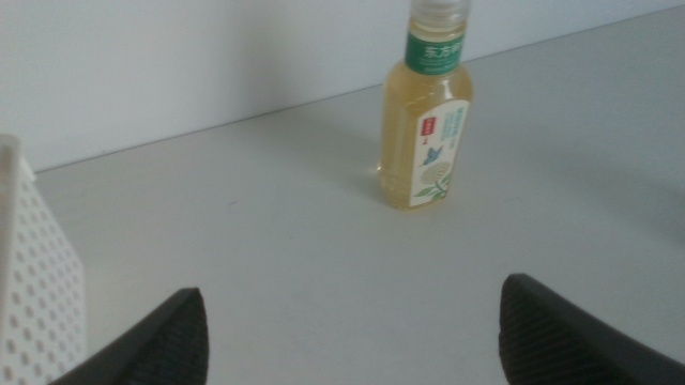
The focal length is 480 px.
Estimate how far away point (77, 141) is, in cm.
50.9
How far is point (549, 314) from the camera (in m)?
0.094
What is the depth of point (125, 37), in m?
0.440
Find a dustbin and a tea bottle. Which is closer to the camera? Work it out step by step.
Dustbin: at (31, 279), depth: about 29.2 cm
Tea bottle: at (425, 112), depth: about 34.9 cm
Compare the depths: 29.2 < 34.9
Answer: dustbin
